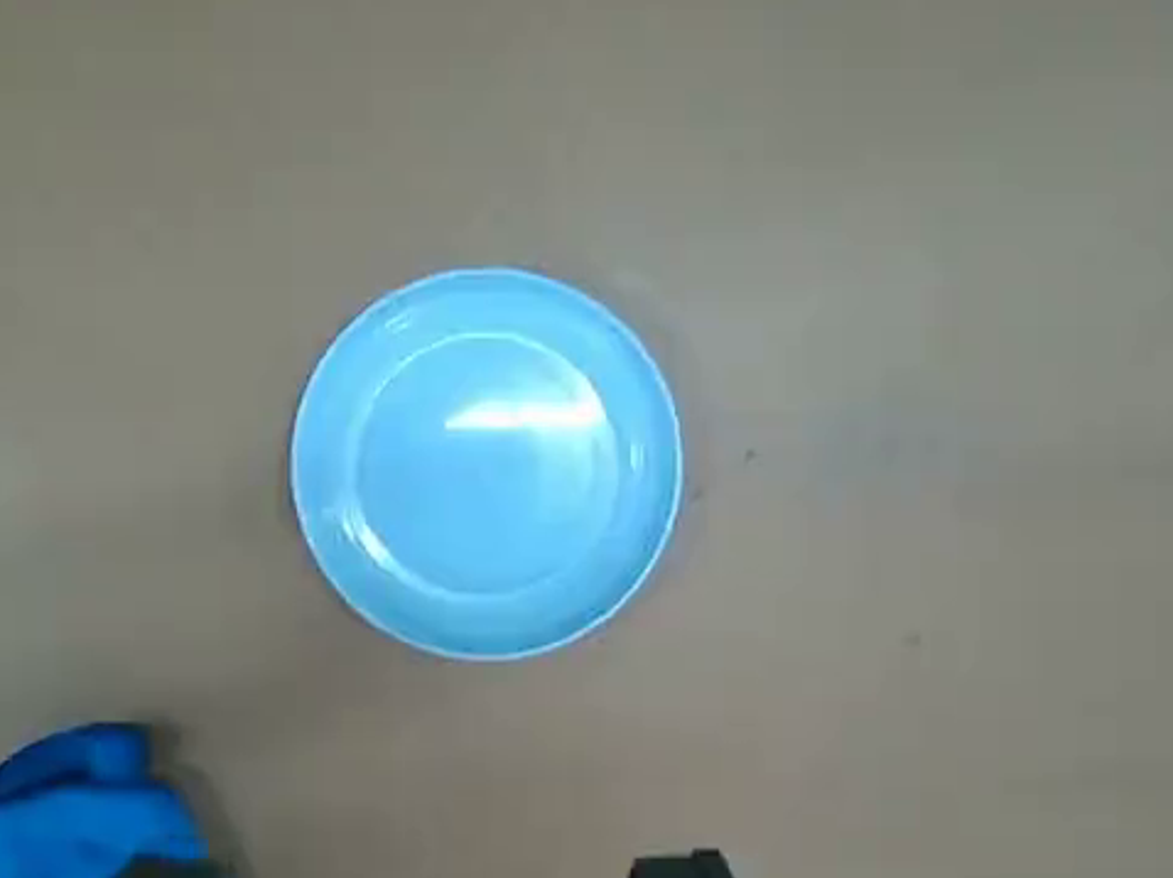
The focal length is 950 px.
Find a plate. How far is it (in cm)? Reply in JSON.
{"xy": [487, 430], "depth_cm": 49.5}
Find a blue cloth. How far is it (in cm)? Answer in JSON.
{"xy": [72, 808], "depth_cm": 49.1}
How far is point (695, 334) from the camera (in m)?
0.496
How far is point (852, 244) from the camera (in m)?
0.490
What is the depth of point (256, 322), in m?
0.491
